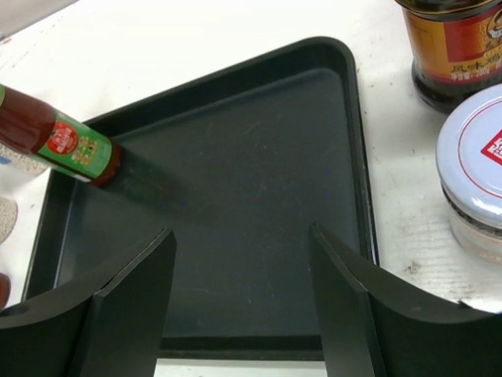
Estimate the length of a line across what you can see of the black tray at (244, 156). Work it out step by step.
True size ≈ 23.6 cm
Edge pixels: (200, 79), (200, 357)
Apparent size = 357 − 79 = 278 px
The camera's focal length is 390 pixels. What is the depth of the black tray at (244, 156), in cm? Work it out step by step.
Depth = focal length × true size ÷ apparent size = 390 × 23.6 ÷ 278 = 33.1 cm
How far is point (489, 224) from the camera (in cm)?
15.3
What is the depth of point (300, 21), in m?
0.36
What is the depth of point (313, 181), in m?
0.29
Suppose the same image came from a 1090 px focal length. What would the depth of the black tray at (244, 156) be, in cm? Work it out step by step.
Depth = focal length × true size ÷ apparent size = 1090 × 23.6 ÷ 278 = 92.5 cm
